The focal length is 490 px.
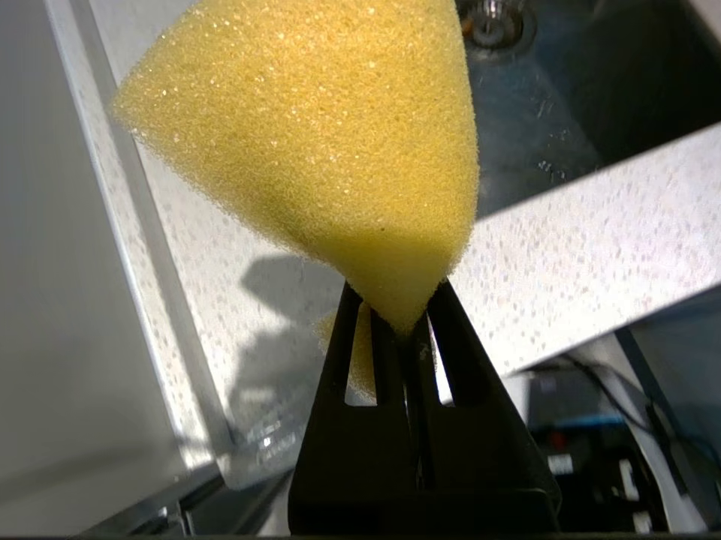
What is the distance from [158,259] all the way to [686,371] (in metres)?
1.031

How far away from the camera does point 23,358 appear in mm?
214

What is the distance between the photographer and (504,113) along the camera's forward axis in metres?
0.604

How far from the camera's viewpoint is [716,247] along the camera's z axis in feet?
1.081

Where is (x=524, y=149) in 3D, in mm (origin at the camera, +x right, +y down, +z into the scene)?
(198, -145, 591)

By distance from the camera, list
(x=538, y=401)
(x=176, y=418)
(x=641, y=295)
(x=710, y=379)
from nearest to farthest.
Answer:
(x=176, y=418) < (x=641, y=295) < (x=710, y=379) < (x=538, y=401)

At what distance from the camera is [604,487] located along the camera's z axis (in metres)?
0.975

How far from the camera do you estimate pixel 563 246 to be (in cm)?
33.1

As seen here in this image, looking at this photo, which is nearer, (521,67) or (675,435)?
(521,67)

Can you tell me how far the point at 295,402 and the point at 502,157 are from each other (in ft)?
1.368

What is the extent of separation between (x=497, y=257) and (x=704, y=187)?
0.155 metres

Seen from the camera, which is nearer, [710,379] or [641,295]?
[641,295]

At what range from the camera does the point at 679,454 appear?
1005mm

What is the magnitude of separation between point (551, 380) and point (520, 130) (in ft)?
2.586

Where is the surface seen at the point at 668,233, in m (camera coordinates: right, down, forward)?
(0.209, -0.025, 0.332)

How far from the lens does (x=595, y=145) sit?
1.925 ft

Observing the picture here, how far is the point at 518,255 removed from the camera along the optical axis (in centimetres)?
33.0
